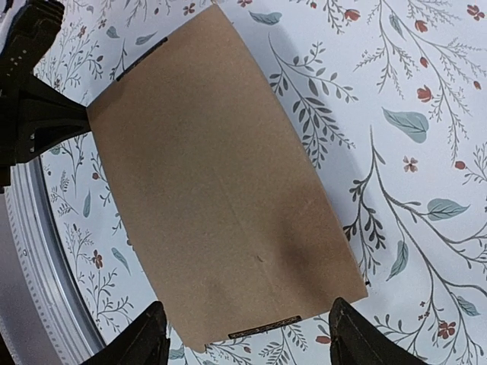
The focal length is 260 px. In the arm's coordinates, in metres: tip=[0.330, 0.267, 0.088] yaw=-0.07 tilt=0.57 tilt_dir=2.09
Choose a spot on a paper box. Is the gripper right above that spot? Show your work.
Paper box: at (233, 228)
Where the gripper would land: (273, 280)
Gap right in the image ≈ -0.021 m
Gap up in the image ≈ 0.029 m
Image right, in the arm's axes = (cos(yaw), sin(yaw)) = (cos(-0.07), sin(-0.07)) = (0.998, -0.070)
Image up, in the arm's axes = (-sin(yaw), cos(yaw)) = (0.070, 0.998)
Move = gap right · image right + gap up · image up = -0.021 · (0.998, -0.070) + 0.029 · (0.070, 0.998) = (-0.019, 0.030) m
Goal = tip + move = (0.330, 0.267) + (-0.019, 0.030) = (0.311, 0.297) m
Distance to move = √((-0.019)² + 0.030²) = 0.036 m
Lined up (within 0.02 m)? 0.036 ≥ 0.02, so no
